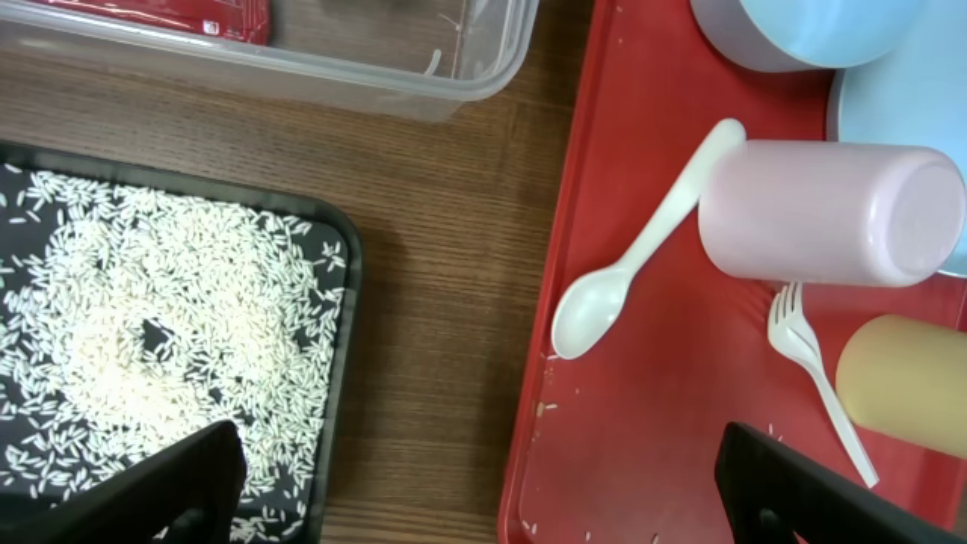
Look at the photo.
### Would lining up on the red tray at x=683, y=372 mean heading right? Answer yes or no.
yes

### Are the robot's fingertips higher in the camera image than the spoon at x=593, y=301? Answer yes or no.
no

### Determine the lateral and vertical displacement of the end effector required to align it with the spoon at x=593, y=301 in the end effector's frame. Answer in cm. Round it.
6 cm to the right; 6 cm down

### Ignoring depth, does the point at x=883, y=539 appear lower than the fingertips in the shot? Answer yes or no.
yes

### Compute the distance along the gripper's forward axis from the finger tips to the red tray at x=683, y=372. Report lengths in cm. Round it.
approx. 16 cm

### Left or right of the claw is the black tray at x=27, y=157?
left

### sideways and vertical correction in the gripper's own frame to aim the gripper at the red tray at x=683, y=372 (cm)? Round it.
12 cm to the right; 10 cm down

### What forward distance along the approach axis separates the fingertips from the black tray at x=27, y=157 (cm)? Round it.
approx. 14 cm

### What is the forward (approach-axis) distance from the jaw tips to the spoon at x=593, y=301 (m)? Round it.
approx. 0.16 m

